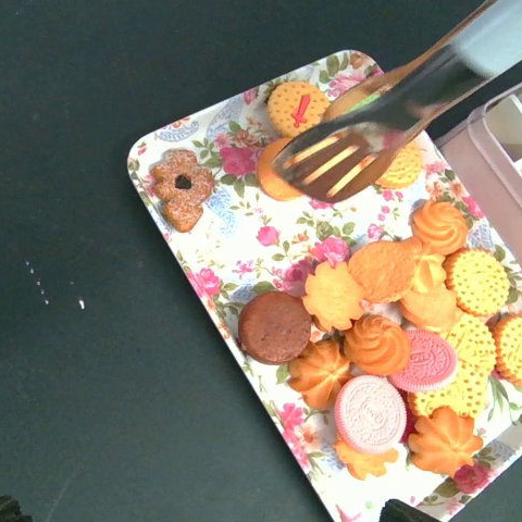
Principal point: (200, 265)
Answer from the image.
<question>Relative to the camera, what is the 3D location of the orange cookie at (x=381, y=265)? Give three values in centimeters along the axes x right, y down, z forward.</question>
<answer>(11.8, 0.1, 30.8)</answer>
